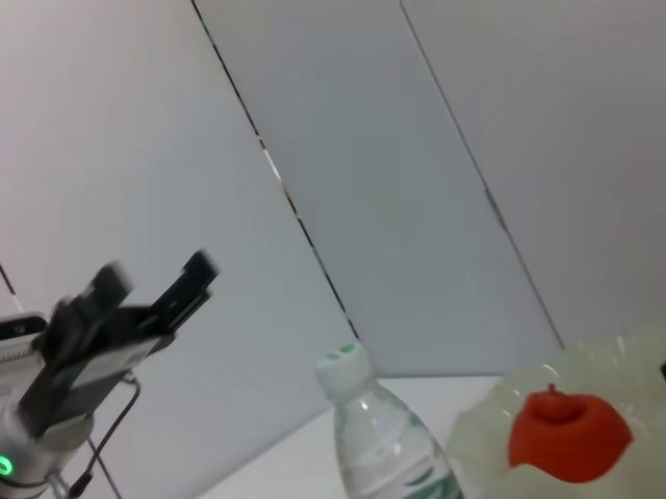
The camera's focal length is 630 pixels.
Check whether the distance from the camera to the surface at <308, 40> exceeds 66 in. No
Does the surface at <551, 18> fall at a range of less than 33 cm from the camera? No
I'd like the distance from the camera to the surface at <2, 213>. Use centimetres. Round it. The depth is 80 cm.
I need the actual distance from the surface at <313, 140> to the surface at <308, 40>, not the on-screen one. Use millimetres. About 138 mm apart.
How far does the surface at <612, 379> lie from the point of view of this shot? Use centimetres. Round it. Somewhere near 53 cm.
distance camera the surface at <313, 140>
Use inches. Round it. 34 in or so.
